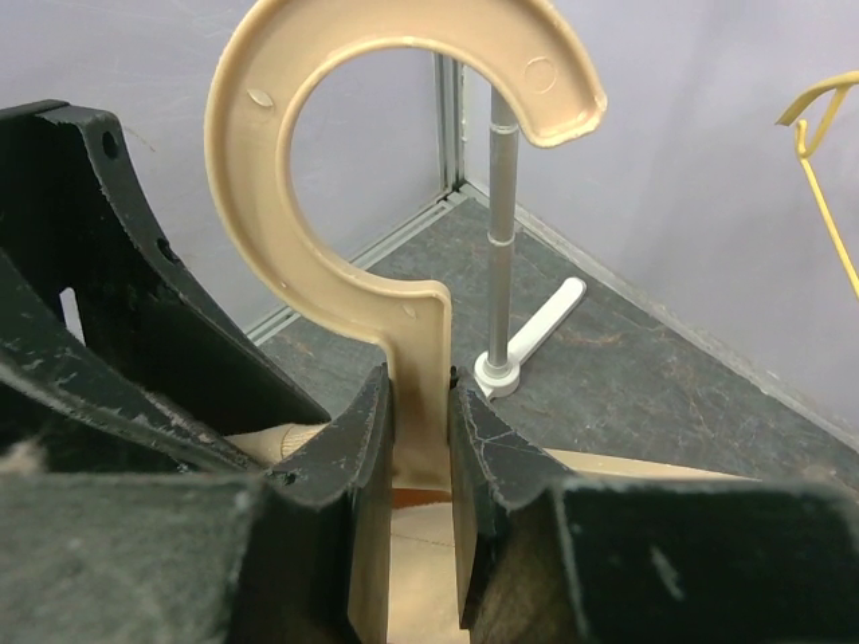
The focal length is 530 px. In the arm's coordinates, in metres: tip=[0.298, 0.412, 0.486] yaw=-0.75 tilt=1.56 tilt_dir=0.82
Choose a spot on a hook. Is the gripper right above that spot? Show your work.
Hook: pixel (287, 43)
Where the gripper would land: (422, 382)
Gap right in the picture ≈ -0.018 m
Gap up in the picture ≈ 0.018 m
Picture right, in the arm's axes = (cos(yaw), sin(yaw)) = (cos(-0.75), sin(-0.75)) = (0.732, -0.682)
Picture up, in the arm's axes = (-sin(yaw), cos(yaw)) = (0.682, 0.732)
Move = gap right · picture right + gap up · picture up = -0.018 · (0.732, -0.682) + 0.018 · (0.682, 0.732) = (-0.001, 0.025) m
Target = tip + move = (0.298, 0.412) + (-0.001, 0.025) = (0.297, 0.437) m
Distance to move = √((-0.001)² + 0.025²) = 0.025 m
Lined up (within 0.02 m)? 0.025 ≥ 0.02, so no
